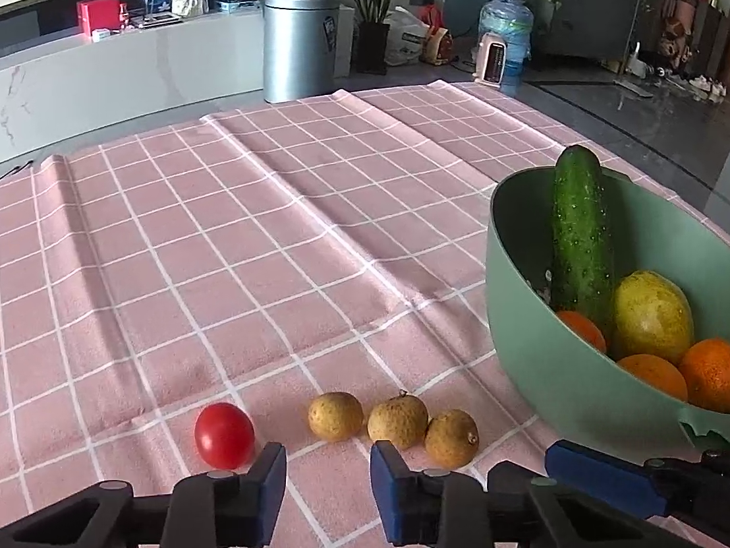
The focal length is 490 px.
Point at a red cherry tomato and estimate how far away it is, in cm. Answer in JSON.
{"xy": [224, 436], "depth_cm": 20.4}
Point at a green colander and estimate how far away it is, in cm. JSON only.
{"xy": [576, 388], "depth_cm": 18.7}
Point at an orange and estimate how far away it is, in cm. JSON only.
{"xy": [653, 370], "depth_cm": 18.4}
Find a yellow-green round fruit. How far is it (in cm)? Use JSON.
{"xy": [653, 314], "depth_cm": 22.8}
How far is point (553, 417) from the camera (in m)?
0.215
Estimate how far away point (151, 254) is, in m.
0.317
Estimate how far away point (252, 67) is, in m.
1.560
